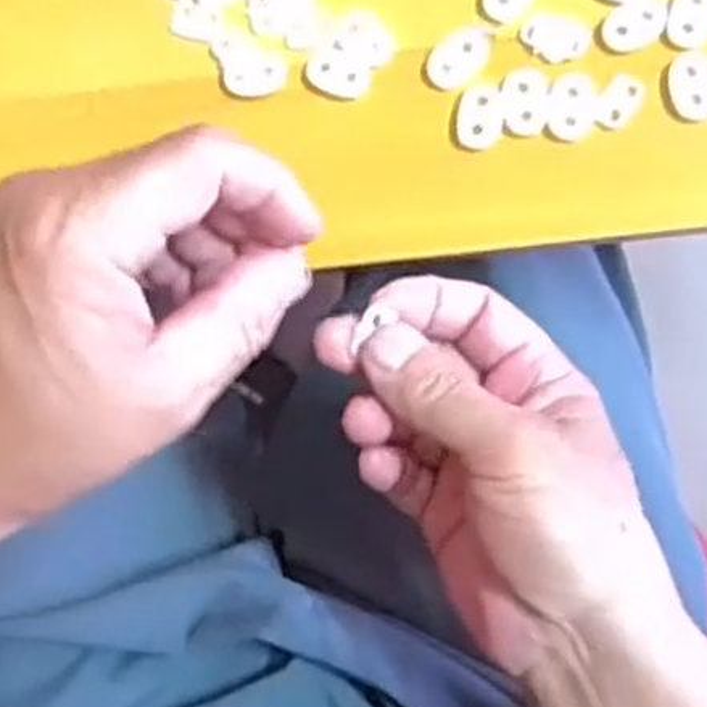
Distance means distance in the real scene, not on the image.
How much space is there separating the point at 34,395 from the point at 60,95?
17.0 cm

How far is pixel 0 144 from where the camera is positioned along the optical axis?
16.35 inches

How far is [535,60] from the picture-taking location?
37.7 cm

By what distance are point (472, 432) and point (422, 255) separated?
3.41 inches

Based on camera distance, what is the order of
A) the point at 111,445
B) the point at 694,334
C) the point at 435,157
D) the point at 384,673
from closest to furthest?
the point at 111,445 < the point at 435,157 < the point at 384,673 < the point at 694,334

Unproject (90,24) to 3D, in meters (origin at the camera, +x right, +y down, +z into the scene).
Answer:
(-0.098, -0.123, 0.404)

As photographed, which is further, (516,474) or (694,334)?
(694,334)

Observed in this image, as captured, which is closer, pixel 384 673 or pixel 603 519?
pixel 603 519

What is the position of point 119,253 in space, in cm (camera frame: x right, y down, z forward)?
(-5.9, -2.6, 27.7)

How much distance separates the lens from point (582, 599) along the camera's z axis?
12.13 inches

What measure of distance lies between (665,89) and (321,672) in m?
0.26

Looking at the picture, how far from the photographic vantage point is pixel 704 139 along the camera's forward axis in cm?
37.0

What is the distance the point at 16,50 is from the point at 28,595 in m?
0.23

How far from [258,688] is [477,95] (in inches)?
9.85

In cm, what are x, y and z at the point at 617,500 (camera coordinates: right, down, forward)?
(7.8, 4.3, 32.0)

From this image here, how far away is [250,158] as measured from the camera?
11.51 inches

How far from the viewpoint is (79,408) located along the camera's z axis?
28.3 cm

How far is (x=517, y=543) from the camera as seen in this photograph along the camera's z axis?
0.31 m

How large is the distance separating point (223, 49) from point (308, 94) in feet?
0.12

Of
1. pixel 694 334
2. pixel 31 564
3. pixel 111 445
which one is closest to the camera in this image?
pixel 111 445

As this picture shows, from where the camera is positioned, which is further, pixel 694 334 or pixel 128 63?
pixel 694 334

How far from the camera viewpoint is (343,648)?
17.01 inches

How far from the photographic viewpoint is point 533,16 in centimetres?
37.8
